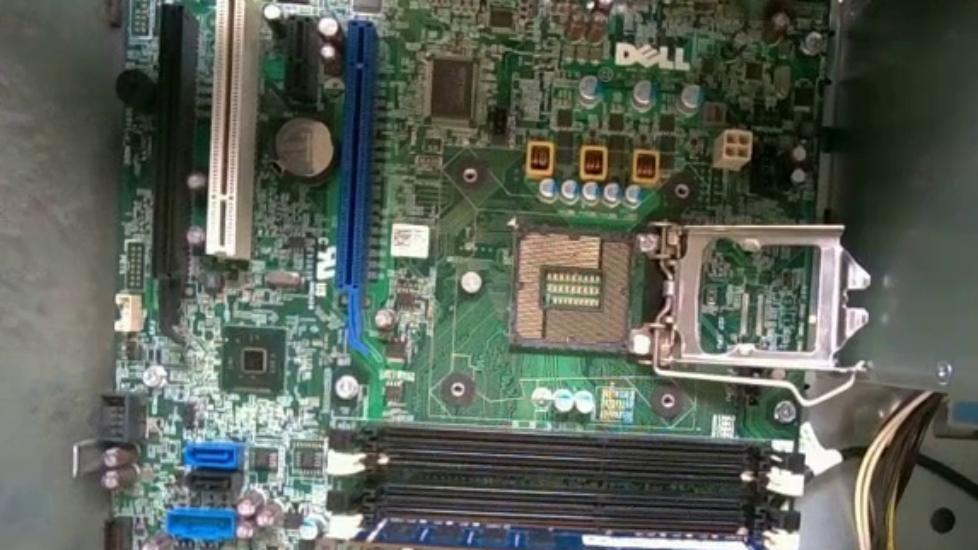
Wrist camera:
Looking at the empty processor socket, how wide is it?
(A) 4 cm
(B) 7 cm
Answer: A
Give me the depth of the ram.
(A) 12 cm
(B) 42 cm
(C) 22 cm
Answer: C
Depth estimate for the empty processor socket, please.
(A) 8 cm
(B) 24 cm
(C) 14 cm
Answer: B
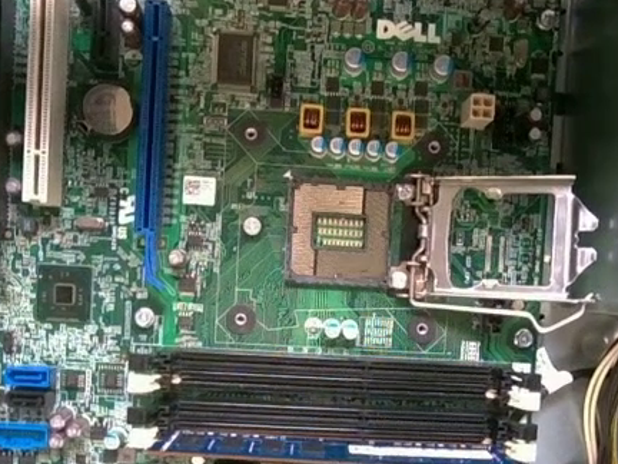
Looking at the processor socket, how wide is it?
(A) 2 cm
(B) 4 cm
Answer: B
Give me the depth of the motherboard.
(A) 48 cm
(B) 23 cm
Answer: B
Depth estimate for the processor socket, please.
(A) 41 cm
(B) 128 cm
(C) 72 cm
(D) 23 cm
Answer: D
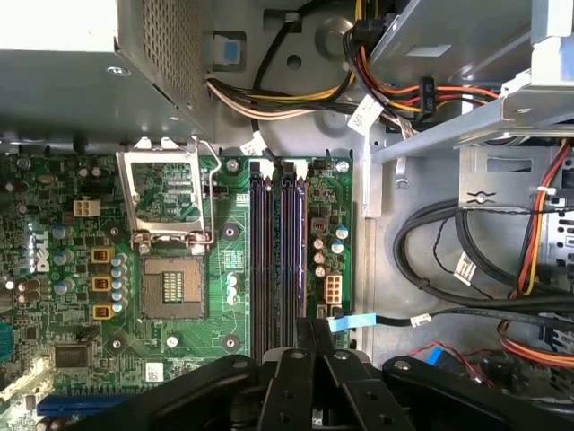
Looking at the CPU socket, how wide is it?
(A) 4 cm
(B) 2 cm
Answer: A
Give me the depth of the green motherboard.
(A) 37 cm
(B) 23 cm
Answer: B
Depth estimate for the CPU socket, please.
(A) 23 cm
(B) 16 cm
(C) 11 cm
(D) 33 cm
Answer: A
